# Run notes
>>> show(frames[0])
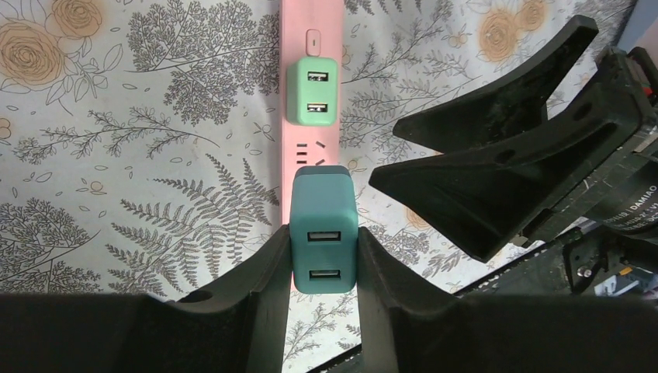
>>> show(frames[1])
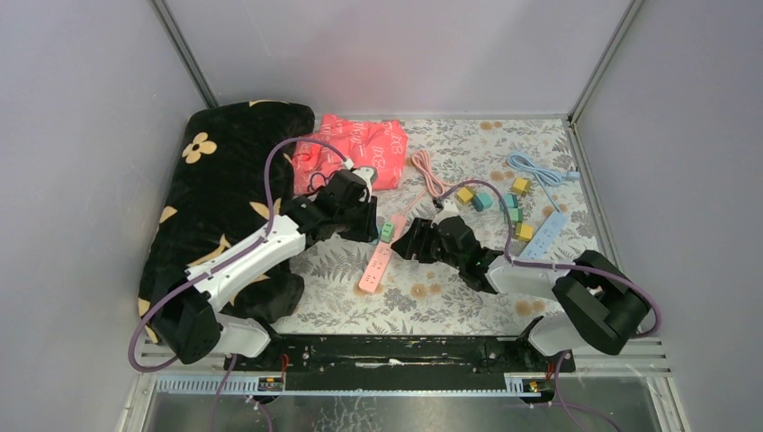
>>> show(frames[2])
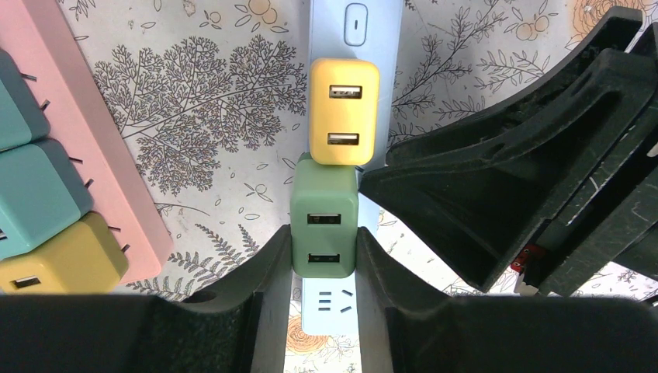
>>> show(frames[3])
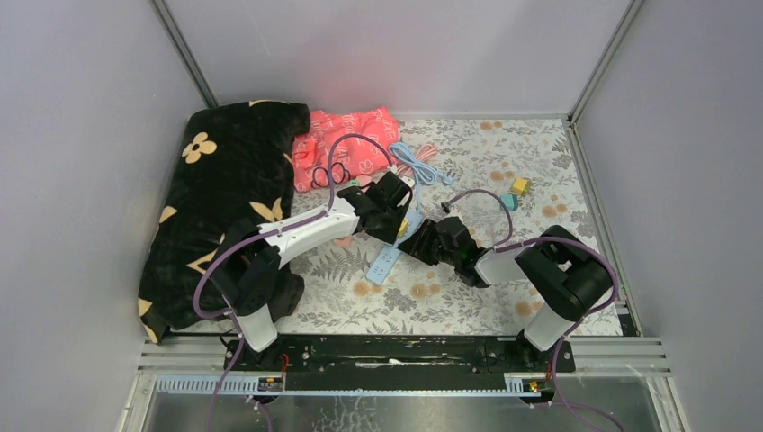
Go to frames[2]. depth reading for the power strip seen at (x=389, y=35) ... 6.3 inches
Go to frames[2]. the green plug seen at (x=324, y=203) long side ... 1.8 inches
